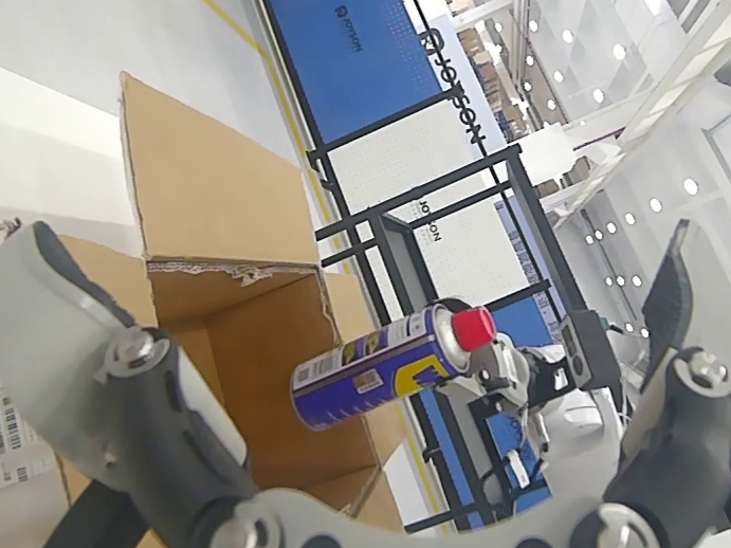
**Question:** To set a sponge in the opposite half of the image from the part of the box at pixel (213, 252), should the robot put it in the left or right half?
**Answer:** right

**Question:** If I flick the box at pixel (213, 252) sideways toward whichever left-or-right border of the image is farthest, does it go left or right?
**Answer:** right

